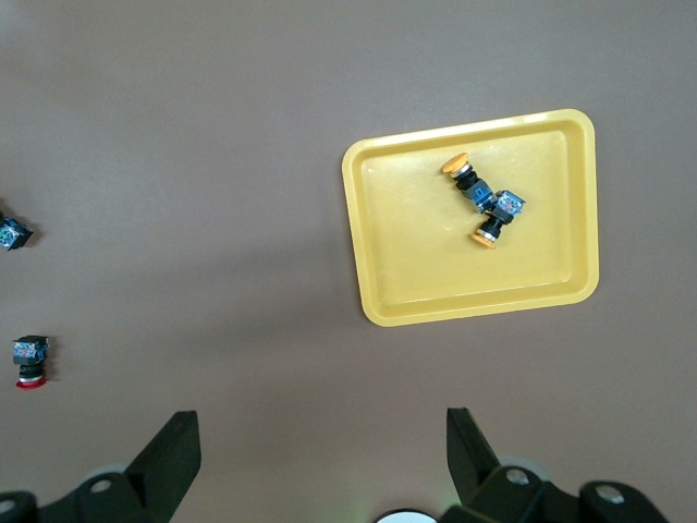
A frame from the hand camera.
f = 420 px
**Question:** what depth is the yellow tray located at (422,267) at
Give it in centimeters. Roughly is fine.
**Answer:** ~62 centimeters.

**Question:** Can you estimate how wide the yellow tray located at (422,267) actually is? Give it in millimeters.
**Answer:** ~334 millimeters.

